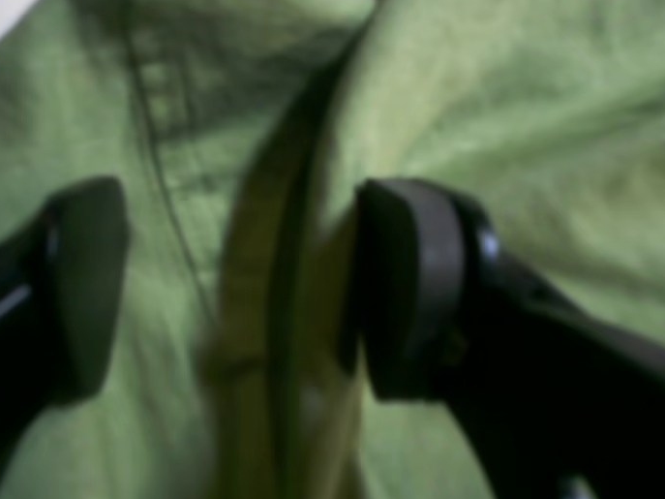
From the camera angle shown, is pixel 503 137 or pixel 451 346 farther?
pixel 503 137

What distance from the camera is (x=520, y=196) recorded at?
14.5 cm

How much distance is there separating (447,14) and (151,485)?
12.6 cm

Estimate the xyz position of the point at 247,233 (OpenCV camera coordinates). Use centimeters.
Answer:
(-1.9, -0.4, 11.2)

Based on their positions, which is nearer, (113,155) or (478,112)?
(113,155)

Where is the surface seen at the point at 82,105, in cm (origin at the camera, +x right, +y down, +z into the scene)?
(-5.1, -2.9, 10.0)

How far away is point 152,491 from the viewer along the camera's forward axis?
9.9cm

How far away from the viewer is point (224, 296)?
109mm

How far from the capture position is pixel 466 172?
0.142 metres

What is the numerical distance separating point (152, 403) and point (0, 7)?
0.089 m

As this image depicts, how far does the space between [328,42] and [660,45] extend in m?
0.110

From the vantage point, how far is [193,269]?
0.107m

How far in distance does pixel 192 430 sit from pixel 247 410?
0.039 feet

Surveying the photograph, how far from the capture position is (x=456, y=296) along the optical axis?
8.2cm

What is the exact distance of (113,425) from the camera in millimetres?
98

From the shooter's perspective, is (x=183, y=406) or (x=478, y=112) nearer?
(x=183, y=406)

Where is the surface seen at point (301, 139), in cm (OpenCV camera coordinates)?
(-0.7, -2.5, 11.8)

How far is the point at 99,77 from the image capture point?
0.101 meters

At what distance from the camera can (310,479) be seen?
0.105 m

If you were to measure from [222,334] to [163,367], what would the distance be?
0.045 ft

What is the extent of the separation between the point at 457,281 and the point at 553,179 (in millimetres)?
82
